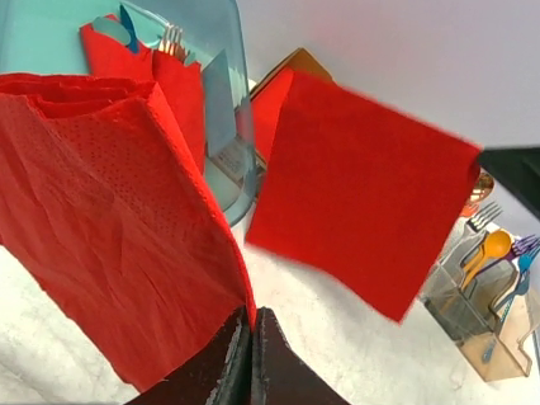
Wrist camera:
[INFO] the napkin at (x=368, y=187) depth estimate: 19.0 inches
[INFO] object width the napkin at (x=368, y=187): 7.5 inches
